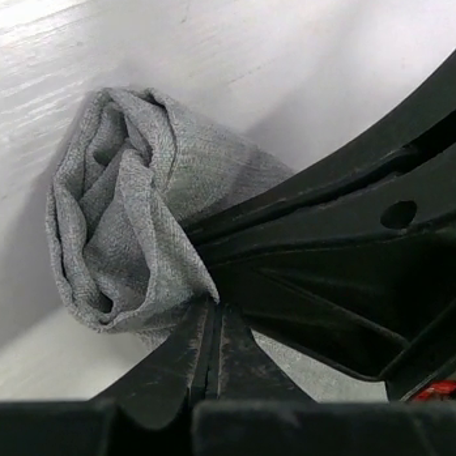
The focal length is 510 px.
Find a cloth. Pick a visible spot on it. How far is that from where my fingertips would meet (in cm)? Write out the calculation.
Where the fingertips would meet: at (217, 307), depth: about 14.9 cm
Cloth: at (145, 169), depth: about 14.4 cm
Forward = object depth - fingertip depth = 14.4 - 14.9 = -0.5 cm
Right of the fingertips: about -2.0 cm
Down from the fingertips: about -3.9 cm
Distance = sqrt(forward^2 + right^2 + down^2) = sqrt((-0.5)^2 + (-2.0)^2 + (-3.9)^2) = 4.4 cm
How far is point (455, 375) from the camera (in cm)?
13.8
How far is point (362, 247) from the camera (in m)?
0.133
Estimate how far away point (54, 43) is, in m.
0.142
